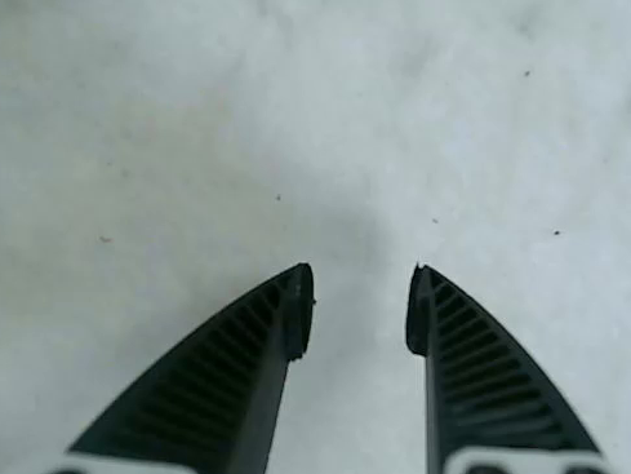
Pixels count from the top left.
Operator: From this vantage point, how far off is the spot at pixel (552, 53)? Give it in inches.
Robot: 7.0 inches.
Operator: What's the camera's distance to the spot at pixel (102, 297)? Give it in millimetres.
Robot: 172 millimetres.
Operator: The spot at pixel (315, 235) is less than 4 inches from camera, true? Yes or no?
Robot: No.
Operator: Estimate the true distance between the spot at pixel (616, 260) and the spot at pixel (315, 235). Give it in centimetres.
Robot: 10.0 centimetres.
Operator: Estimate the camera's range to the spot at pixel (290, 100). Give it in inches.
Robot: 6.7 inches.
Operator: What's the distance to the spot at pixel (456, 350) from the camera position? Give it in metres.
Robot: 0.107 metres.
